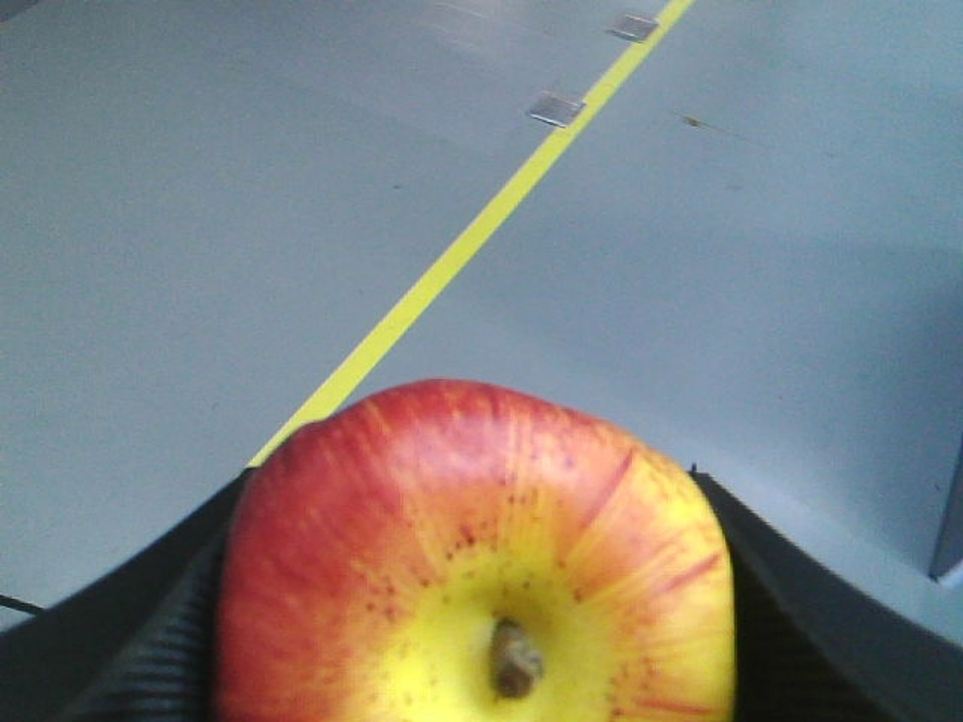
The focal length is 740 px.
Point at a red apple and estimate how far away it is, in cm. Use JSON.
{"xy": [456, 549], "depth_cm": 9.0}
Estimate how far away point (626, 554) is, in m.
0.09
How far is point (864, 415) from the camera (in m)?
1.32
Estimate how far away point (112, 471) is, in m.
1.29
